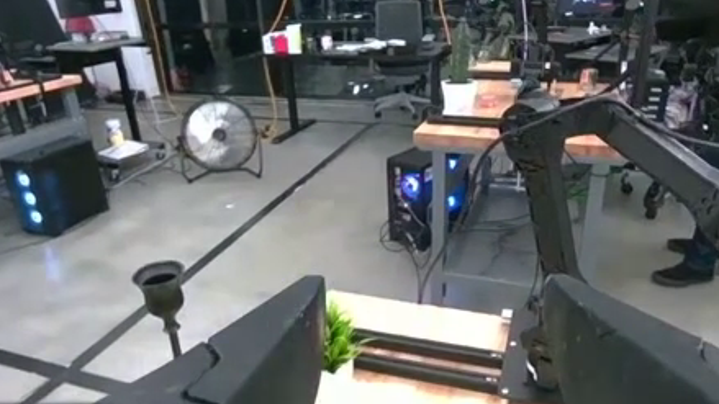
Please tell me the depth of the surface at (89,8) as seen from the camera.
about 3857 millimeters
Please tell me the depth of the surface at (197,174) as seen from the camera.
about 4310 millimeters
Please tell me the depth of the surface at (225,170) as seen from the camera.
about 4145 millimeters
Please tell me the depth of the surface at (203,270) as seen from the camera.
about 2922 millimeters
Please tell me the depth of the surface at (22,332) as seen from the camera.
about 2460 millimeters
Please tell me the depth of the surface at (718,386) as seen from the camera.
about 59 millimeters
